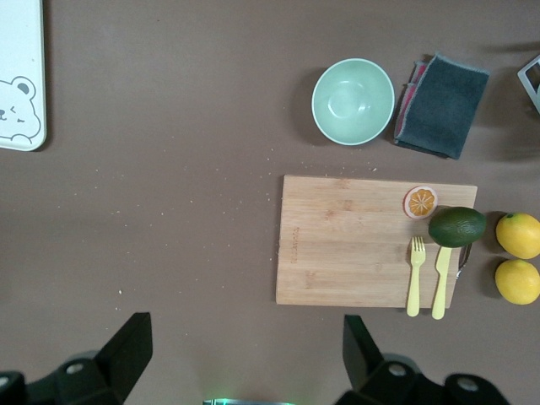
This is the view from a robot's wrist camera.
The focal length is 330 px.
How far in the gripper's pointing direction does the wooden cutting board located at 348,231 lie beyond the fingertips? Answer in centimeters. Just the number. 39.2
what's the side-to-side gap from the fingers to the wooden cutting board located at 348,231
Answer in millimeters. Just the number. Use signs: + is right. +145
